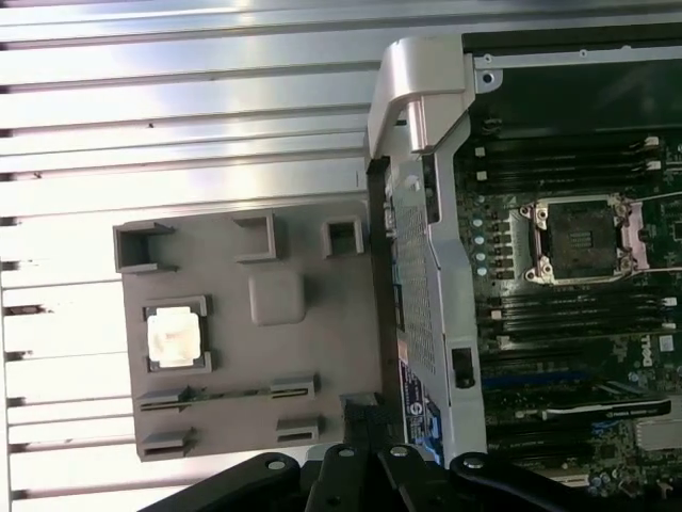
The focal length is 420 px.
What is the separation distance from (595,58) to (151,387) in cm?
38.9

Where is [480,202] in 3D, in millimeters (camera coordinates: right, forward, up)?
(120, 360, 51)

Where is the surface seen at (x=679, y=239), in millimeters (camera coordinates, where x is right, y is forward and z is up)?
(299, 367, 20)

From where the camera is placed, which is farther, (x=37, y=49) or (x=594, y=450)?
(x=37, y=49)

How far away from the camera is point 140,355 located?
360mm

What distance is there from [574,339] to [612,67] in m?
0.226

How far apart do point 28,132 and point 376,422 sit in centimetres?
41.0

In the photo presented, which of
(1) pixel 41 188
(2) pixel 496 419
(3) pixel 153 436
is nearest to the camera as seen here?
(2) pixel 496 419

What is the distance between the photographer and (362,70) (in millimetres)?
383

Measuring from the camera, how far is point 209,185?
376 mm

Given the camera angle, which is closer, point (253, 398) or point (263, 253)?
point (263, 253)

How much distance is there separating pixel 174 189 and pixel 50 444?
0.249 meters

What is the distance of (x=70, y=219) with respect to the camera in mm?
373

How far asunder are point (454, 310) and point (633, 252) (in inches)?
9.77

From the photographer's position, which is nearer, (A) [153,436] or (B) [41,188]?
(A) [153,436]

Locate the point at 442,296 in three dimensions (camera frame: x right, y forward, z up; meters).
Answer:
(0.051, 0.208, -0.017)

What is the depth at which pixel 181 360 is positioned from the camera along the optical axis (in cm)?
35.0

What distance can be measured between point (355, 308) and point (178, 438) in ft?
0.592

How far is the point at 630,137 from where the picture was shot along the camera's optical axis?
1.201 ft

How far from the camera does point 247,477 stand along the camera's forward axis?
102 mm

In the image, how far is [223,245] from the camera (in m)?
0.367

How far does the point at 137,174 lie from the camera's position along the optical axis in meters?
0.375

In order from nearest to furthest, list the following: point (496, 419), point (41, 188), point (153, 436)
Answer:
point (496, 419) → point (153, 436) → point (41, 188)
